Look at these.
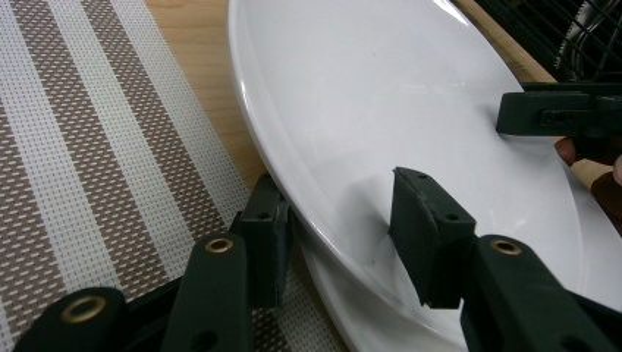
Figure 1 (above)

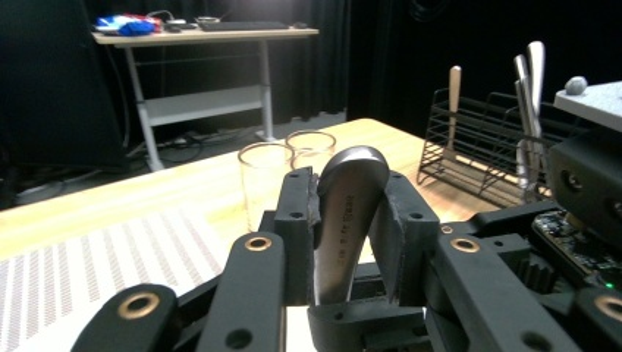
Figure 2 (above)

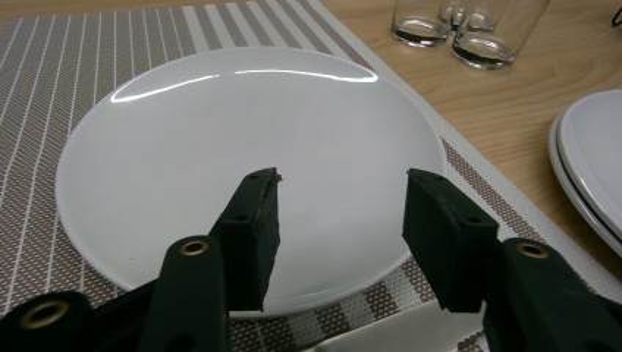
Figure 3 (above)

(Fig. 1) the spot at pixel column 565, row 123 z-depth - 18 cm.
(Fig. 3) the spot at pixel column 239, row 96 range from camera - 22 cm.
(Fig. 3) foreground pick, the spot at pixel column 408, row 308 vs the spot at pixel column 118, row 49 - The spot at pixel column 408, row 308.
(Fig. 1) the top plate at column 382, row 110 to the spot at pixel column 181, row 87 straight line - 9 cm.
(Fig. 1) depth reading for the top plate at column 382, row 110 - 14 cm.
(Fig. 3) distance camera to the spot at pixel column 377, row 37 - 31 cm.
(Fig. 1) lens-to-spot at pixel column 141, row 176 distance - 11 cm.
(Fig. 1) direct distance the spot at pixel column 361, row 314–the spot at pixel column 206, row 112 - 10 cm.
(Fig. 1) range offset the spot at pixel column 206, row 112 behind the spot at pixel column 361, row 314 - 5 cm.
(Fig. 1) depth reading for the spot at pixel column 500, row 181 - 17 cm.
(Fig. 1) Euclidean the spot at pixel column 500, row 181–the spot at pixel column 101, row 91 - 19 cm.
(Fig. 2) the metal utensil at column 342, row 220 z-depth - 10 cm.
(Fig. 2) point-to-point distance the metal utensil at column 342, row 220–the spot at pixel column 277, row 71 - 230 cm.
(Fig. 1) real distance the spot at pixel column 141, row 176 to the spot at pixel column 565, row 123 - 22 cm.
